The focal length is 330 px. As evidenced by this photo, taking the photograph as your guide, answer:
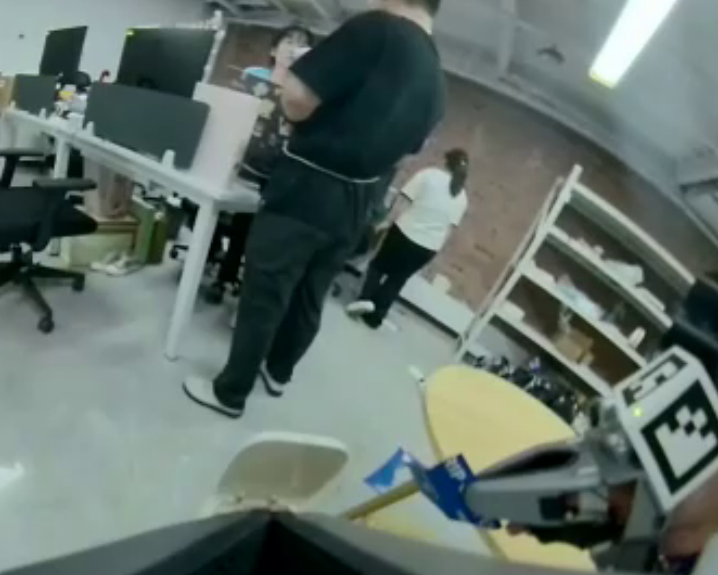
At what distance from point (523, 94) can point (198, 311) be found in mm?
3650

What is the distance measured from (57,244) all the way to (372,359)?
210.3cm

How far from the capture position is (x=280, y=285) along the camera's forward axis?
97.0 cm

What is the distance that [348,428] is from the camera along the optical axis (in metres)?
1.473

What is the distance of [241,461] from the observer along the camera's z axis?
16.17 inches

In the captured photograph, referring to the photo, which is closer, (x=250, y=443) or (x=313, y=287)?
(x=250, y=443)

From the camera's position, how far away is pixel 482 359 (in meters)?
2.619

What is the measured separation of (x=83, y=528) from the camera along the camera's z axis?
0.502m

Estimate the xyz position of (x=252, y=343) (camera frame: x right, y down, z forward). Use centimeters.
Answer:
(-34.6, 18.2, 102.7)

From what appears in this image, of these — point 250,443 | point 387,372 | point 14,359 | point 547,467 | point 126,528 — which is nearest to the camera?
point 547,467

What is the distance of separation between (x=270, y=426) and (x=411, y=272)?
173.8cm

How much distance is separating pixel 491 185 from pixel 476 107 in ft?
2.719

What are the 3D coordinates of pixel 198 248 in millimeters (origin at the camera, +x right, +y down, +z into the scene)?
(-544, -152, 1050)

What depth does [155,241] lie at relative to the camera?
1834 mm

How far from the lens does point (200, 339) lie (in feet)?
4.743

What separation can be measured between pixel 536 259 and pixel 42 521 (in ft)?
12.786

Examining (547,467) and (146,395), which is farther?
(146,395)

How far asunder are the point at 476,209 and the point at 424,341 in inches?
60.25

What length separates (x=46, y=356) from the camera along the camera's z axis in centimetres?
84.7

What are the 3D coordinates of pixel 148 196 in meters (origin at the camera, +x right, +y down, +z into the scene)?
(-1.270, -0.628, 1.777)

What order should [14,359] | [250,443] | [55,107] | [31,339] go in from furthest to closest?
[55,107] → [31,339] → [14,359] → [250,443]

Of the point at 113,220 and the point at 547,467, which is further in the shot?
the point at 113,220

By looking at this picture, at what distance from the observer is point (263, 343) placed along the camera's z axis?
1.044 meters
